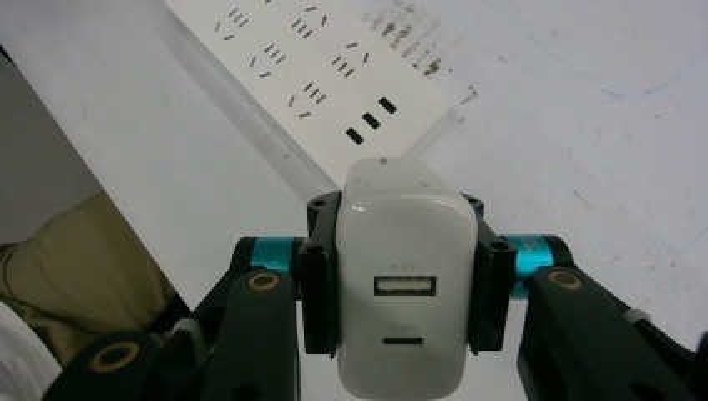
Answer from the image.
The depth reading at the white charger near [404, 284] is 7.9 cm.
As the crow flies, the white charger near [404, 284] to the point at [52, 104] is 35.7 cm.
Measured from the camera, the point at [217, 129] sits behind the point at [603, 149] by 4.5 cm.
